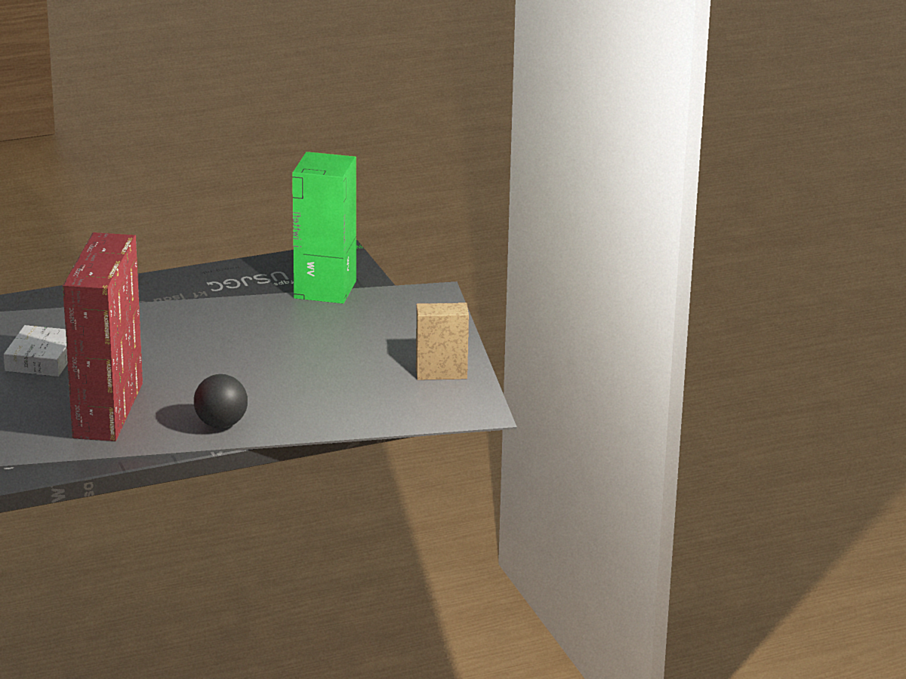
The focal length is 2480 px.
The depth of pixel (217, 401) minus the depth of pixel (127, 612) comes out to -0.77 m.
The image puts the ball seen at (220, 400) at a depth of 3.02 m.
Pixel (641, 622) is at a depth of 3.43 m.
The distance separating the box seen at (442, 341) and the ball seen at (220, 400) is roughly 0.31 m.
